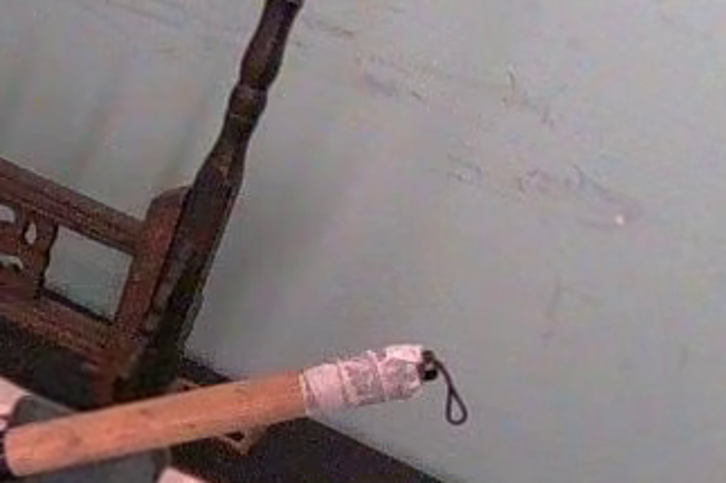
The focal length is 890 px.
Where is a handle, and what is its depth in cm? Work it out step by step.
Pixel: (369, 378)
Edges: (4, 453), (423, 367)
Apparent span = sqrt((423 - 4)^2 + (453 - 367)^2) = 428 px
True span ≈ 11.3 cm
Depth = focal length * true span / apparent span = 890 * 11.3 / 428 = 23.5 cm
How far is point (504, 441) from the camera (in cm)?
43.6
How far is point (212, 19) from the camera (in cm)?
40.2
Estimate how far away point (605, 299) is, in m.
0.398
